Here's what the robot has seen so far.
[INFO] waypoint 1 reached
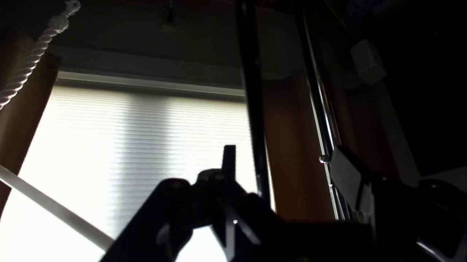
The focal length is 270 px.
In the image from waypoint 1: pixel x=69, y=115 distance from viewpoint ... 41.5 in
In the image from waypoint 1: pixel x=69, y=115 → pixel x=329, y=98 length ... 41.6 in
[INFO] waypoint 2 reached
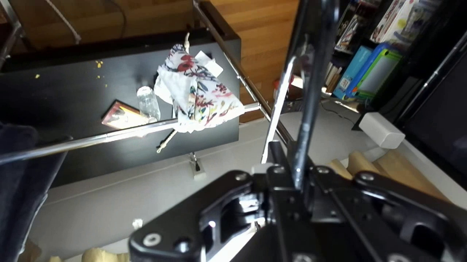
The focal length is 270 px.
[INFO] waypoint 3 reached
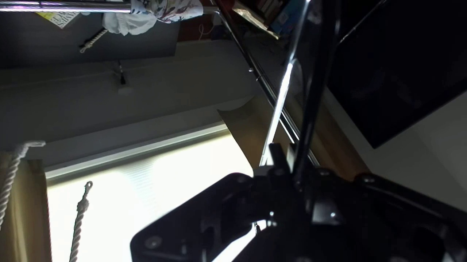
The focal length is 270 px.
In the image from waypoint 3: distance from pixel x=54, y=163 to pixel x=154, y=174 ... 17.2 in
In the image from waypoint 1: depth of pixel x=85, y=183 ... 37.3 in
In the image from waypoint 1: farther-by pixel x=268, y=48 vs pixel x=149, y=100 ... 16.0 in
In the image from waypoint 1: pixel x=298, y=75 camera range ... 52.0 in
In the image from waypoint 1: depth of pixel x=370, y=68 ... 52.2 in
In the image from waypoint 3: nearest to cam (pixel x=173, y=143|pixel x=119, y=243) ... pixel x=119, y=243
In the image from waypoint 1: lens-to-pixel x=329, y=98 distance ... 13.0 in
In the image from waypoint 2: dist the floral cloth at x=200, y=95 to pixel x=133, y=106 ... 18.7 in
